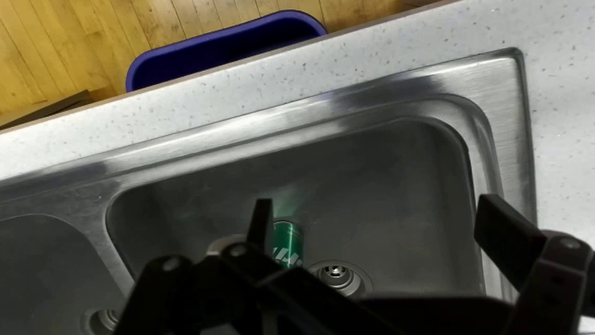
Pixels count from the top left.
> Depth reading at the point at (324, 130) (m)?
0.324
> Distance from camera to the point at (102, 128): does it exceed 0.21 meters?
yes
> Estimate, in the real 3D scene, the distance from the point at (427, 218) to the point at (231, 173). I need it in m.
0.262
> How much distance separates the camera from the point at (19, 97) (m)?
1.291
> What depth does the camera see the point at (427, 218) at (m)?
0.494
> How far off is the point at (326, 198) from whoever took this picture (m)?
0.495
